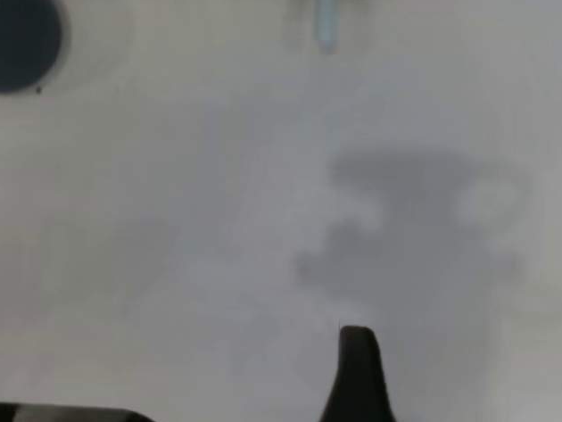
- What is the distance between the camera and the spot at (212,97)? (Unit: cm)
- 40.6 centimetres
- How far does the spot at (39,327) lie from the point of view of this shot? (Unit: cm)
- 41.5 centimetres
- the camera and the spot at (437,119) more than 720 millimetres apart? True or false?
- false
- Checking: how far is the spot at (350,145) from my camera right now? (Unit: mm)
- 403 millimetres
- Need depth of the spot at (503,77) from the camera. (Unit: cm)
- 39.9 centimetres
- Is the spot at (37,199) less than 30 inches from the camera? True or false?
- true
